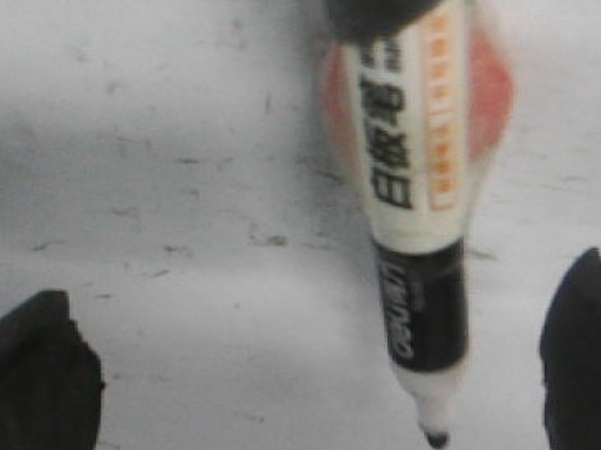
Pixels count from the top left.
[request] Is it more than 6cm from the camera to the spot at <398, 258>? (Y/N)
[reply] Y.
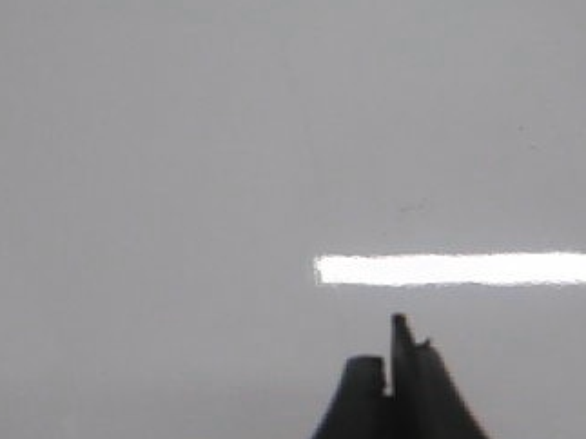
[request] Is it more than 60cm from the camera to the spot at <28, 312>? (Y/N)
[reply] N.
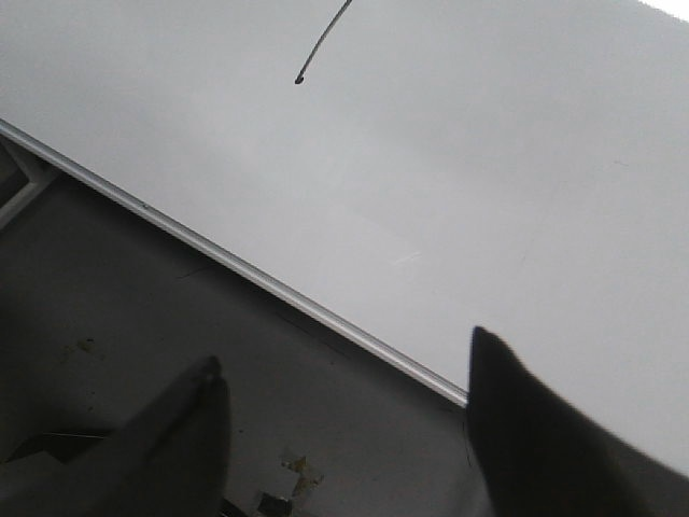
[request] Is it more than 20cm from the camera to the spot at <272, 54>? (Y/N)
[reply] Y.
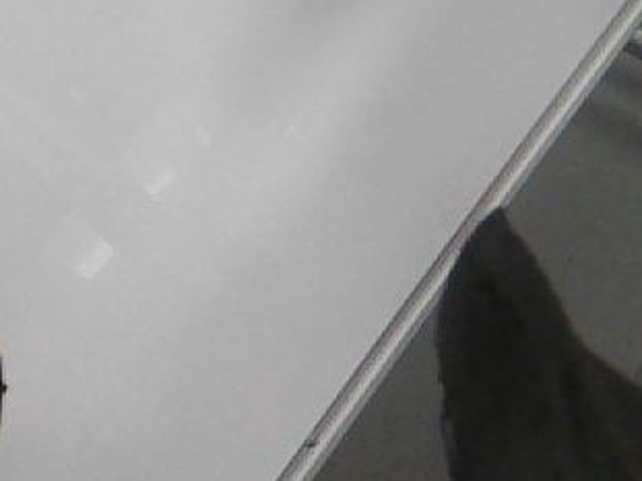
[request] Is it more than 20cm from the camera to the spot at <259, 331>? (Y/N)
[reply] Y.
